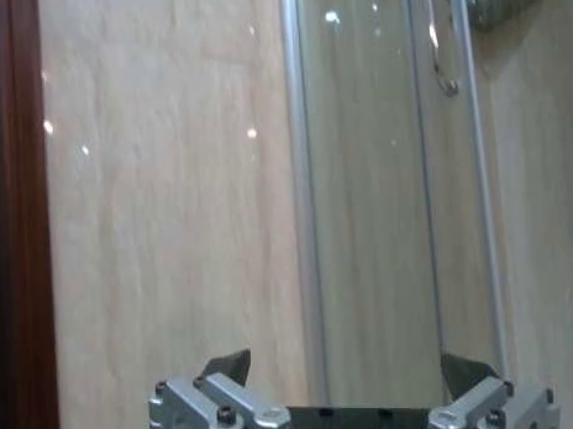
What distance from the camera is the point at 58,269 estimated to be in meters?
0.747

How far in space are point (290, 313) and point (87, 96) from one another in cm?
53.3

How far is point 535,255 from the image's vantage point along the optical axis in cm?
126.2

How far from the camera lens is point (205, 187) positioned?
88.2 centimetres

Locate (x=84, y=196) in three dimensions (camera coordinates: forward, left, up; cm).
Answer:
(77.9, 37.0, 2.4)

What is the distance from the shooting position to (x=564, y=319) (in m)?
1.175

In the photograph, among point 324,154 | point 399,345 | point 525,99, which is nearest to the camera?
point 399,345

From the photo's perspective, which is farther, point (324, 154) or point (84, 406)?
point (324, 154)

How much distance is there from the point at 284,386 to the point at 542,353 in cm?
90.9

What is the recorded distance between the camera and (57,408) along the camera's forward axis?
0.713m

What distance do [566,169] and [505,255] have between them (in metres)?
0.283

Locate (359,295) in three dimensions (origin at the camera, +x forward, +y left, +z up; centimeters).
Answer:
(81.2, -15.2, -12.5)

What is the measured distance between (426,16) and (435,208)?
9.39 inches

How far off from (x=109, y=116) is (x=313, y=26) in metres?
0.505

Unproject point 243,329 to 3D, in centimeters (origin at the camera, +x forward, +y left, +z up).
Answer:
(88.5, 9.2, -19.0)

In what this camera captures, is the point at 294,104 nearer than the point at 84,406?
No

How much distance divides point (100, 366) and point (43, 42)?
455 mm

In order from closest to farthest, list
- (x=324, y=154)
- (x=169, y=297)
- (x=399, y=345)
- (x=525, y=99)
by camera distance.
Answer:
(x=399, y=345) → (x=169, y=297) → (x=324, y=154) → (x=525, y=99)

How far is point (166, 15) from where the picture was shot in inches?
34.95

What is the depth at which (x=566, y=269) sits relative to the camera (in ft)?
3.862

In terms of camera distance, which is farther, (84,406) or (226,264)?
(226,264)

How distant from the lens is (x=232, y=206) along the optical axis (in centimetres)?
90.5

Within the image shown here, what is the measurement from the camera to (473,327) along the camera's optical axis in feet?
1.951
